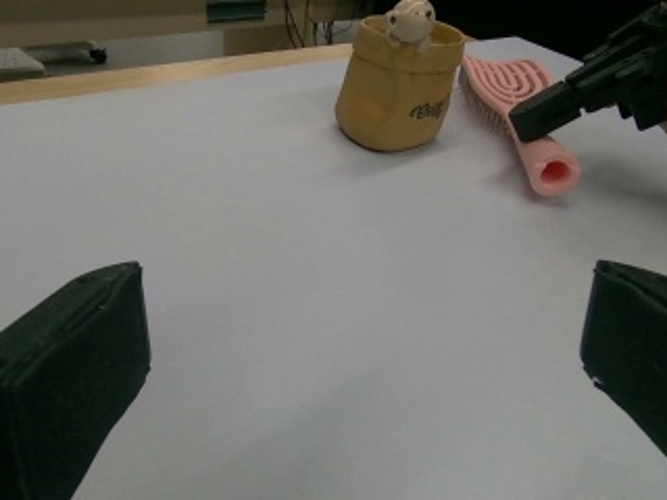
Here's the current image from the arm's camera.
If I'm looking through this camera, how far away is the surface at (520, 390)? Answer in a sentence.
Its depth is about 19.2 cm.
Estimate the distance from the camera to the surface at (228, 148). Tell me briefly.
31.1 cm from the camera.
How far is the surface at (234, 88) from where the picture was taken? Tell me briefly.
Approximately 39.2 cm.
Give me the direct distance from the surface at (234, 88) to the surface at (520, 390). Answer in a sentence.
It's about 32.7 cm.
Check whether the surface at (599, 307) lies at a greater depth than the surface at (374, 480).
Nope.
